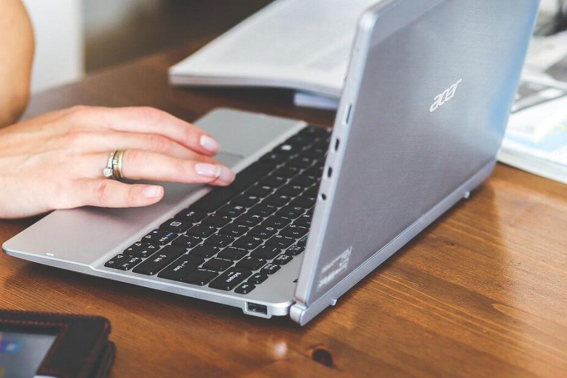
how far the black key @ (159,261) from the silver laptop lid @ (425,103)
(in cm) Format: JSON
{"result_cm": 16.8}
how far the open magazine @ (315,16) from the laptop keyboard @ (239,222)
(in cm) Format: JSON
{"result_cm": 37.3}
how far the spot at pixel (405,94) from the spot at pixel (474,28)
(in cm) Format: JSON
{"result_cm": 7.7}
how far the spot at pixel (434,239) from the spot at pixel (181,335)
(in cm) Format: JSON
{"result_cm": 17.3}
From where the camera sits, does the open magazine @ (315,16) lie nearer than the laptop keyboard @ (239,222)? Format: JSON
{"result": false}
